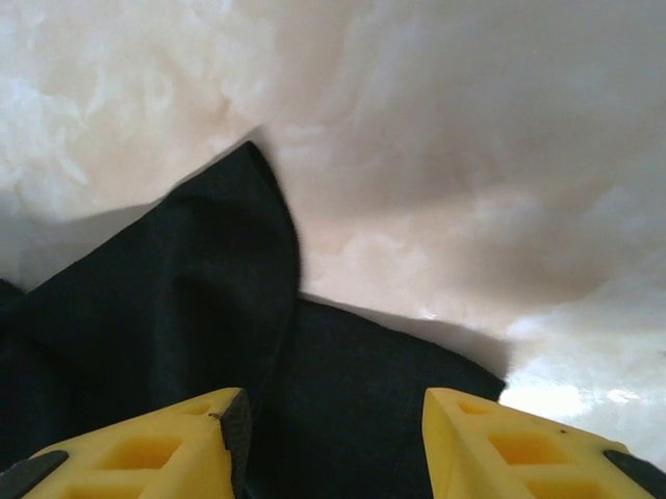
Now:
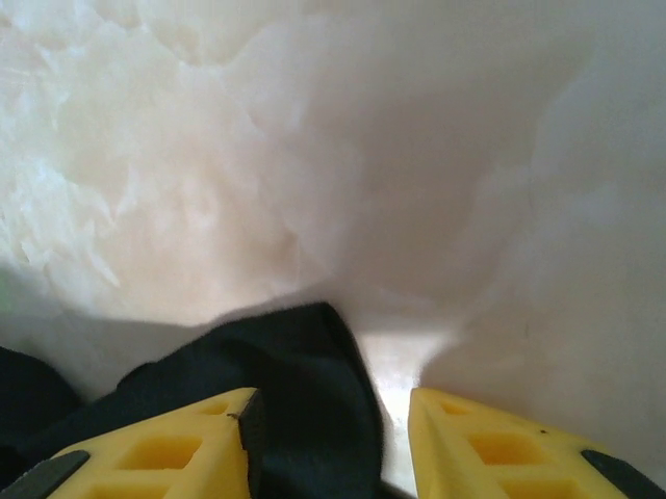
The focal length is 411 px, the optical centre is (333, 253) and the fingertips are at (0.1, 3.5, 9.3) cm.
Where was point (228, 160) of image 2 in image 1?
[178, 49]
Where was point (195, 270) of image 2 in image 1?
[153, 150]
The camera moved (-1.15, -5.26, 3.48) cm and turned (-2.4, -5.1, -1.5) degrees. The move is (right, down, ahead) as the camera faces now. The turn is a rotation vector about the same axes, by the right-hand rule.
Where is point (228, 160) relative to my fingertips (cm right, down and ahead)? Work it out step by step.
In image 1: (178, 49)
Lens distortion: small
Corrected for the turn = (178, 49) rotated by (2.4, 5.1, 1.5) degrees = (221, 30)
Parallax in y = 30 - 160 = -130 px
Pixels from centre = 30 - 253 = -223 px
Depth = (focal length × move down - pixels from centre × move ahead) / parallax = (411 × (-5.26) - (-223) × 3.48) / (-130) = (-2161.86 - (-776.04)) / (-130) = -1385.82 / (-130) = 10.7 cm
Right of the camera = (x - centre x) × depth / focal length = (228 - 333) × 10.7 / 411 = -2.7 cm
Down from the camera = (y - centre y) × depth / focal length = (160 - 253) × 10.7 / 411 = -2.4 cm
Offset = (right, down, depth) - fingertips = (-2.7, -2.4, 10.7) - (0.1, 3.5, 9.3) = (-2.8, -5.9, 1.4) cm
Would closing now pinch that exact spot? no
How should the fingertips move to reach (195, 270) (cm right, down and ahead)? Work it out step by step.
In image 1: (153, 150)
Lens distortion: small
Corrected for the turn = (153, 150) rotated by (2.4, 5.1, 1.5) degrees = (196, 131)
Parallax in y = 131 - 270 = -139 px
Pixels from centre = 131 - 253 = -122 px
Depth = (focal length × move down - pixels from centre × move ahead) / parallax = (411 × (-5.26) - (-122) × 3.48) / (-139) = (-2161.86 - (-424.56)) / (-139) = -1737.3 / (-139) = 12.5 cm
Right of the camera = (x - centre x) × depth / focal length = (195 - 333) × 12.5 / 411 = -4.2 cm
Down from the camera = (y - centre y) × depth / focal length = (270 - 253) × 12.5 / 411 = 0.5 cm
Offset = (right, down, depth) - fingertips = (-4.2, 0.5, 12.5) - (0.1, 3.5, 9.3) = (-4.3, -3.0, 3.2) cm
Would closing now pinch that exact spot? no
